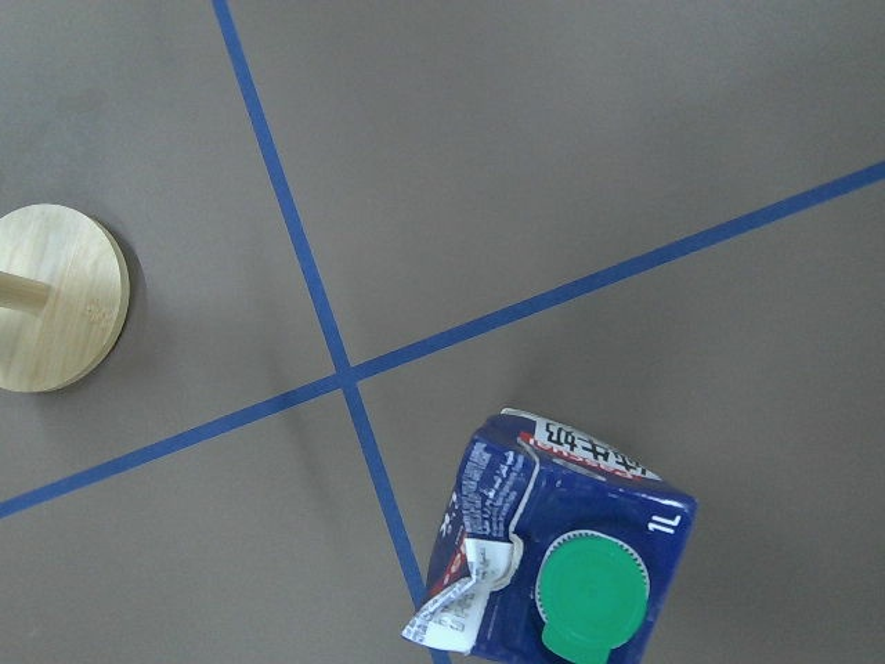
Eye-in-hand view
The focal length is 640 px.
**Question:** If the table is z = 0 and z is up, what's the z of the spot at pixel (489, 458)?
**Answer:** 20.2 centimetres.

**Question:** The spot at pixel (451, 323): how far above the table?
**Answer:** 0.0 centimetres.

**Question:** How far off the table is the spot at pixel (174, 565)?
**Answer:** 0.0 centimetres.

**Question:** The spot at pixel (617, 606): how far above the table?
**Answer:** 19.9 centimetres.

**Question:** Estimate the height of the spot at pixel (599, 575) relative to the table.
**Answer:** 19.7 centimetres.

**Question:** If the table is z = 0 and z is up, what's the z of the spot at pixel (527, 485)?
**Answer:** 19.8 centimetres.

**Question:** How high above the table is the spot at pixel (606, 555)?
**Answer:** 19.6 centimetres.

